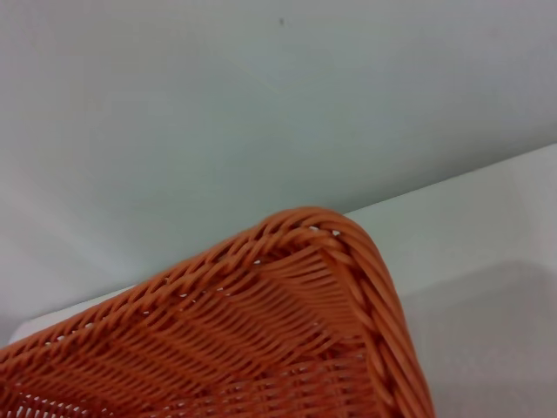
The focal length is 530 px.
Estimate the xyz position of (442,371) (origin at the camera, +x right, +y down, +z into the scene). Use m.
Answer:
(0.089, 0.091, 0.300)

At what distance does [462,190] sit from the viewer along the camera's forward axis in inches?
15.05

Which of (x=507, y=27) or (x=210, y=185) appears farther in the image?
(x=210, y=185)

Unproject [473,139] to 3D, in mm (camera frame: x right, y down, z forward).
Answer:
(139, -52, 388)

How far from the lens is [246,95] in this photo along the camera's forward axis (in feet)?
1.20

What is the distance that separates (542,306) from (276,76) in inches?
8.40

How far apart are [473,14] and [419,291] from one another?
0.567ft

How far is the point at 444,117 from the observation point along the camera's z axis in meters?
0.37

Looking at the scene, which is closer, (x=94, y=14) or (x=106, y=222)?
(x=94, y=14)

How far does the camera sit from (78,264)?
552 millimetres

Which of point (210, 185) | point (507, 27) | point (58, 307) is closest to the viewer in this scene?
point (507, 27)

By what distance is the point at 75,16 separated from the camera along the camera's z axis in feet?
1.07

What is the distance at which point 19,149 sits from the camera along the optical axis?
0.42 m

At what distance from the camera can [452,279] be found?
0.34m

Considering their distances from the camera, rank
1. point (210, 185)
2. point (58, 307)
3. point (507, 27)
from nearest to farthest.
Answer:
point (507, 27) → point (210, 185) → point (58, 307)

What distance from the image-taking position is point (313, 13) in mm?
316

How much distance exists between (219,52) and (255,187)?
0.431 ft

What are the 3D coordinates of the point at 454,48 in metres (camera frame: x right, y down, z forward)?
(0.106, -0.101, 0.330)

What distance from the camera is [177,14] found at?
1.055 ft

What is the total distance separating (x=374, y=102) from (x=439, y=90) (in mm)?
43

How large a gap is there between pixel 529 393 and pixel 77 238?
0.41m

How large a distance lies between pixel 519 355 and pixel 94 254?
40.6cm

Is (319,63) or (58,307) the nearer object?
(319,63)
